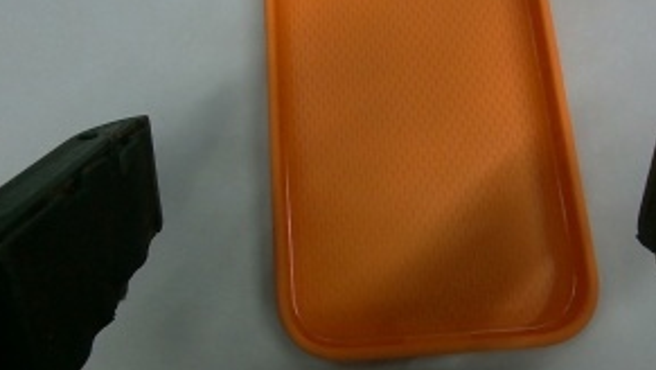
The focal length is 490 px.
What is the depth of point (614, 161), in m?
0.127
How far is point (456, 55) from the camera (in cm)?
13.7
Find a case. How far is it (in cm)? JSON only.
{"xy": [418, 129], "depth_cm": 13.2}
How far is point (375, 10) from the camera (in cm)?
14.0
